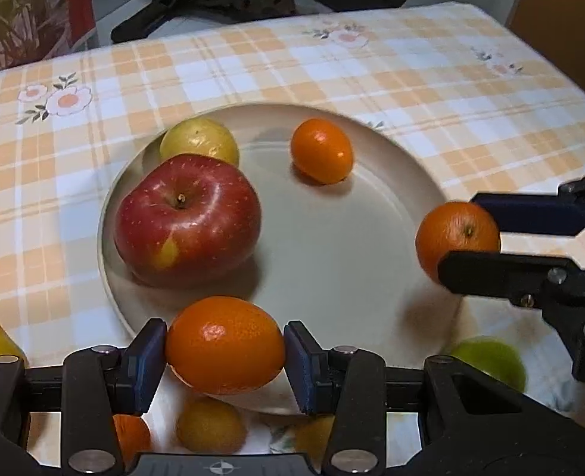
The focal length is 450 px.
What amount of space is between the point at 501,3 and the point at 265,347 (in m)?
1.414

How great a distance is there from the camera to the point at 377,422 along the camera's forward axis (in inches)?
2.93

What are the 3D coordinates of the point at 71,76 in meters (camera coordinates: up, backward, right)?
(0.137, -0.325, -0.183)

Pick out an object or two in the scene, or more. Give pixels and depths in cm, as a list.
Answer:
- plate [351, 274]: 24.5 cm
- red apple [187, 235]: 18.4 cm
- yellow fruit [199, 141]: 23.1 cm
- small orange [321, 150]: 26.1 cm

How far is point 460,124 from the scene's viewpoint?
347 mm

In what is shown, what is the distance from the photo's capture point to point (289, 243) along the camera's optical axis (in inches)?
9.87

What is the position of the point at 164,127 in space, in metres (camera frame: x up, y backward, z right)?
(0.078, -0.299, -0.090)

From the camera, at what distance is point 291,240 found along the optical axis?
252 millimetres

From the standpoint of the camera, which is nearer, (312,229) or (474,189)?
(312,229)

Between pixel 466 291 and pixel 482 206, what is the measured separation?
1.91 inches

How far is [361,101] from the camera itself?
34.5 centimetres

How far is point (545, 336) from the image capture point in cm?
24.2

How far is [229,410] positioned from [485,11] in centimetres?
142.5

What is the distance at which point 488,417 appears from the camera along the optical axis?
0.070m

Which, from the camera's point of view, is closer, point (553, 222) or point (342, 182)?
point (553, 222)

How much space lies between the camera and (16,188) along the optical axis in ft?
0.816

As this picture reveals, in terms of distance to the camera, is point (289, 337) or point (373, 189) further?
point (373, 189)

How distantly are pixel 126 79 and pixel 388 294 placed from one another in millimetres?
260
